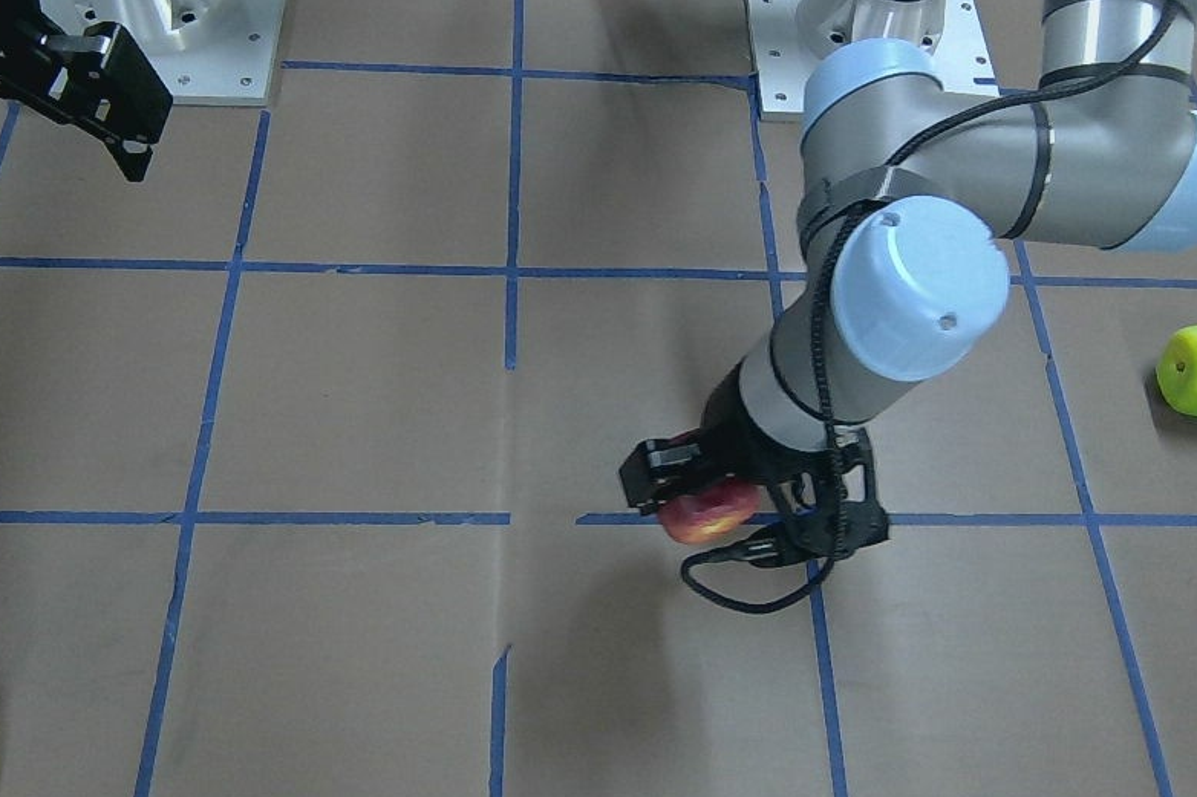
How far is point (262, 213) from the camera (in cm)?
99.2
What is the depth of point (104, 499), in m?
0.844
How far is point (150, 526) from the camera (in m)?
0.836
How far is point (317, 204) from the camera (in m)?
1.001
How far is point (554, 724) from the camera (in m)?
0.775
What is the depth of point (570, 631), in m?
0.811
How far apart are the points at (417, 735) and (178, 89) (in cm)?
66.5
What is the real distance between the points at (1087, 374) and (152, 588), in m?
0.801
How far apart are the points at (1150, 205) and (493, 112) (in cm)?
66.2
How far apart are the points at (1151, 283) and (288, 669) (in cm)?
83.1
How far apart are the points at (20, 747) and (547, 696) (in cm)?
37.2
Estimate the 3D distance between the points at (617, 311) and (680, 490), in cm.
28.6
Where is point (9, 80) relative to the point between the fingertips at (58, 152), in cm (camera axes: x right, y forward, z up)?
2.1, -8.8, 1.6
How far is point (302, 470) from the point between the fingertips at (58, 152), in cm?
35.7
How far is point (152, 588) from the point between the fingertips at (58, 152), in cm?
37.0
